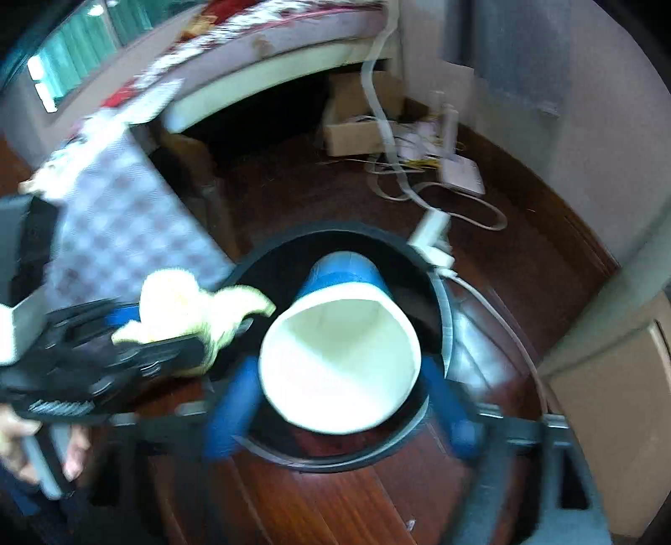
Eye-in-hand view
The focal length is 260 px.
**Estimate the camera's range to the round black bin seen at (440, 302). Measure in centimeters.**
20.6 centimeters

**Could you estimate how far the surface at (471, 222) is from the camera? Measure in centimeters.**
52.9 centimeters

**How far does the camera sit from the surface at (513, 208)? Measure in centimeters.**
53.2 centimeters

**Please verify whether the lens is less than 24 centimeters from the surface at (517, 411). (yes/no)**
no

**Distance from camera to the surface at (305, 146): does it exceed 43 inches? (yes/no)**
no

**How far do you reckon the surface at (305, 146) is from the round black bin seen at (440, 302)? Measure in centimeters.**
79.0 centimeters

